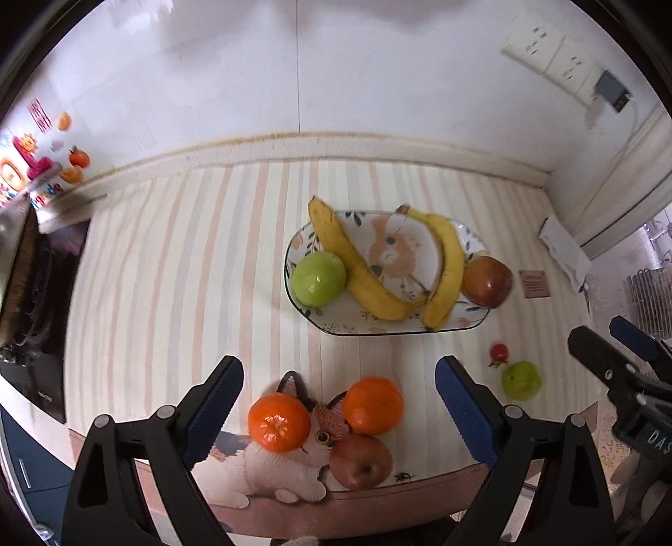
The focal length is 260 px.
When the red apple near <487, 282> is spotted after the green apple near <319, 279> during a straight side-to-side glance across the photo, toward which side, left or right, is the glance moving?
right
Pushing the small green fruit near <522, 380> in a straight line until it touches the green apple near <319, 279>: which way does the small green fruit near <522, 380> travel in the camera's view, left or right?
left
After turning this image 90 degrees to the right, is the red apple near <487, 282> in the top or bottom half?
bottom
